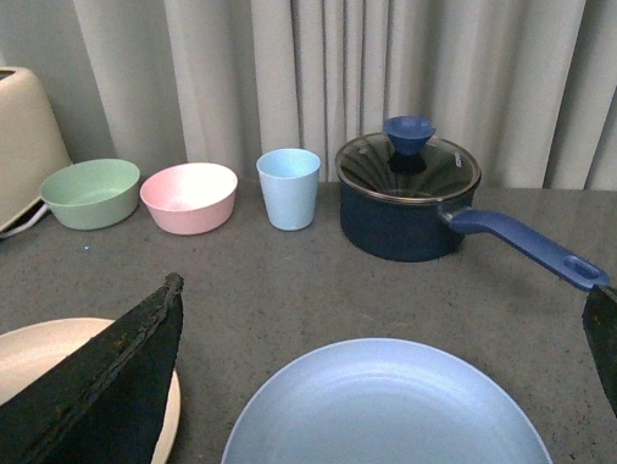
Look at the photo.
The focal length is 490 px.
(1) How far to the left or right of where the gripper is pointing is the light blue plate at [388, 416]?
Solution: right by 2.9 cm
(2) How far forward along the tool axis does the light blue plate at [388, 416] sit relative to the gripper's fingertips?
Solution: approximately 16.1 cm
